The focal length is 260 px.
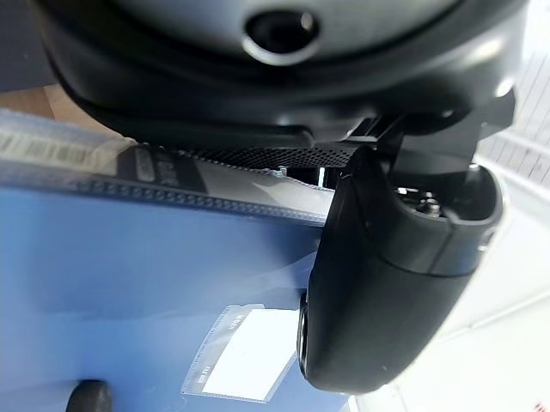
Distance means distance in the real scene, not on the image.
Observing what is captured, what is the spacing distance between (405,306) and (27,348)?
16.2 centimetres

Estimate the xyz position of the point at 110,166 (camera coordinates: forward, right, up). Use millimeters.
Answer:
(91, -62, 17)

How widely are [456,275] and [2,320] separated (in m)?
0.160

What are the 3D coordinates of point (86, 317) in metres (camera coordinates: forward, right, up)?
(0.116, -0.090, -0.045)

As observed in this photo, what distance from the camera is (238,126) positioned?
5.9 centimetres

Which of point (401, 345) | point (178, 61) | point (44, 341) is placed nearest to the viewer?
point (178, 61)

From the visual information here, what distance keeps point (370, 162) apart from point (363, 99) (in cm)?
1.5

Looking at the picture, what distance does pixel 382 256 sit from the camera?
0.200 feet

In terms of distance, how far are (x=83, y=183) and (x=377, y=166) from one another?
87 millimetres

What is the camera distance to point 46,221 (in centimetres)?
8.0

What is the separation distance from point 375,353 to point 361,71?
2.90 inches

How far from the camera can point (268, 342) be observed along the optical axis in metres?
0.134

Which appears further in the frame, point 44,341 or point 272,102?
point 44,341

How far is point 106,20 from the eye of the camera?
4.2 centimetres

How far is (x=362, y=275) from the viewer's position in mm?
66

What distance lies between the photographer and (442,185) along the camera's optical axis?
60mm

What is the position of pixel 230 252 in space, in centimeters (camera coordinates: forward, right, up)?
(10.8, -2.4, -1.5)

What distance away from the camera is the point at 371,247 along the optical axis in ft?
0.204

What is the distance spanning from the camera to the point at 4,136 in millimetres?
88

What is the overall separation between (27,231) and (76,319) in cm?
5.6

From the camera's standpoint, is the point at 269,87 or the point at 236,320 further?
the point at 236,320

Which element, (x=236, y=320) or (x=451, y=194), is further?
(x=236, y=320)

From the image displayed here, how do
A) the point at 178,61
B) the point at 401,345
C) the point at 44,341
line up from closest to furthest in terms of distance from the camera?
the point at 178,61
the point at 401,345
the point at 44,341
